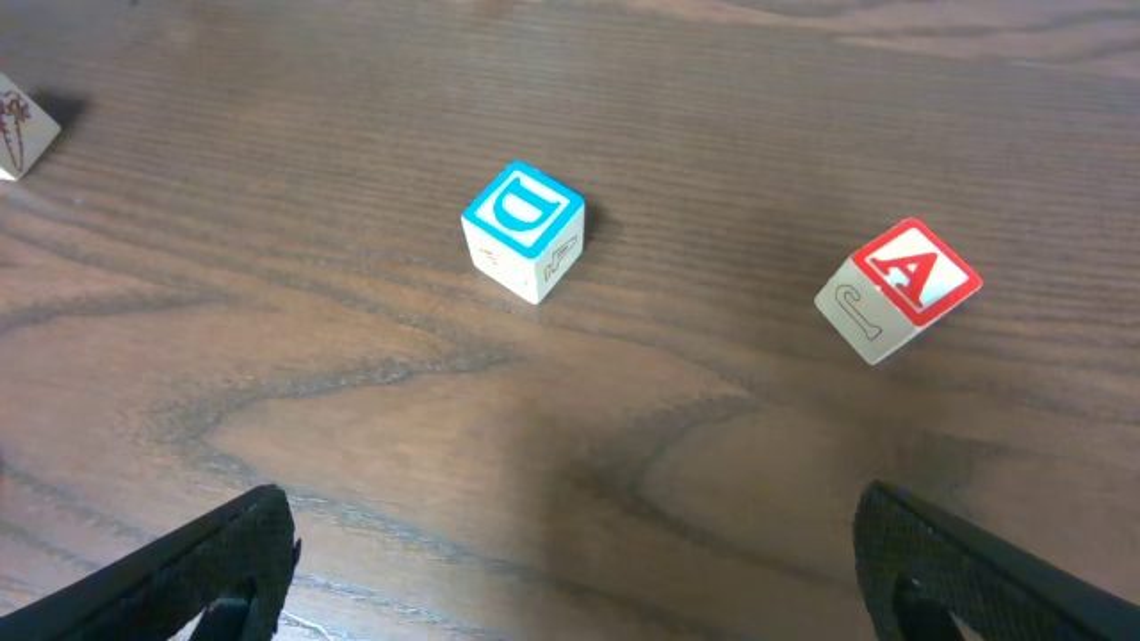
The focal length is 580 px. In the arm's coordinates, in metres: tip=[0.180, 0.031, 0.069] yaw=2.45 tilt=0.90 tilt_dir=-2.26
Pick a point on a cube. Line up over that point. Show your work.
Cube: pixel (32, 130)
Going straight down, the gripper lands at: (567, 566)
Error right in the image ≈ -0.213 m
Error up in the image ≈ 0.155 m
Image right, in the arm's axes = (cos(yaw), sin(yaw)) = (cos(2.45), sin(2.45)) = (-0.770, 0.638)
Image up, in the arm's axes = (-sin(yaw), cos(yaw)) = (-0.638, -0.770)
Move = error right × image right + error up × image up = -0.213 × (-0.770, 0.638) + 0.155 × (-0.638, -0.770) = (0.065, -0.255) m
New position = tip + move = (0.180, 0.031) + (0.065, -0.255) = (0.245, -0.224) m
Distance to move = √(0.065² + (-0.255)²) = 0.263 m
Lined up already (within 0.02 m)? 0.263 ≥ 0.02, so no
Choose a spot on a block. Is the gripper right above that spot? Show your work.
Block: pixel (903, 278)
Going straight down, the gripper lands at: (567, 566)
Error right in the image ≈ 0.100 m
Error up in the image ≈ 0.078 m
Image right, in the arm's axes = (cos(yaw), sin(yaw)) = (cos(2.45), sin(2.45)) = (-0.770, 0.638)
Image up, in the arm's axes = (-sin(yaw), cos(yaw)) = (-0.638, -0.770)
Move = error right × image right + error up × image up = 0.100 × (-0.770, 0.638) + 0.078 × (-0.638, -0.770) = (-0.127, 0.004) m
New position = tip + move = (0.180, 0.031) + (-0.127, 0.004) = (0.053, 0.035) m
Distance to move = √((-0.127)² + 0.004²) = 0.127 m
Lined up (within 0.02 m)? 0.127 ≥ 0.02, so no
